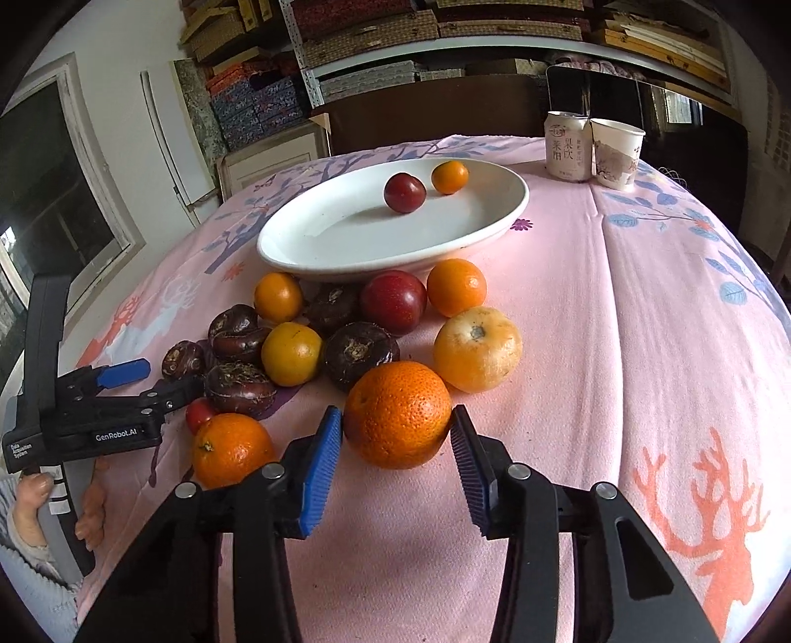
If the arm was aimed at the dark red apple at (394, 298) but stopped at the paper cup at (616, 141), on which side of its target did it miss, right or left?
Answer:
right
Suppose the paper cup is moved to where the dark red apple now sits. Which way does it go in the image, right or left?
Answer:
left
